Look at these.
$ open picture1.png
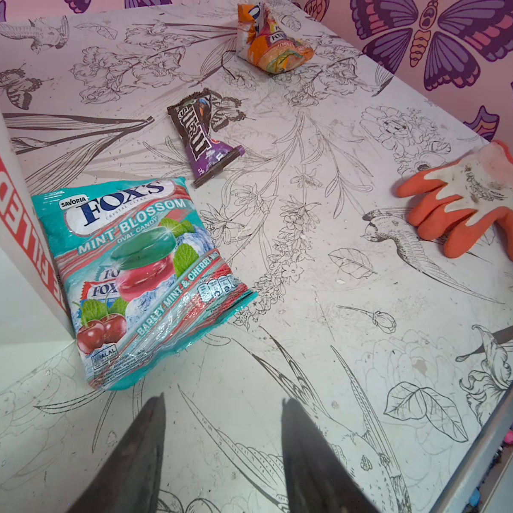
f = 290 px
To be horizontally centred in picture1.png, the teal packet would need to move right.
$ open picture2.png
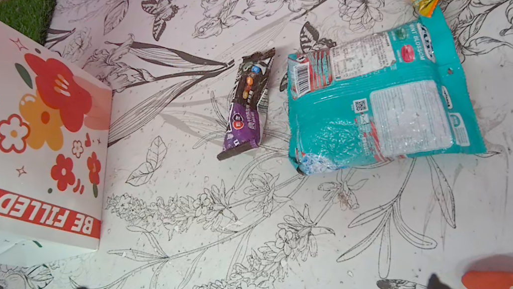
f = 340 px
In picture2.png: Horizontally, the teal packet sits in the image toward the right.
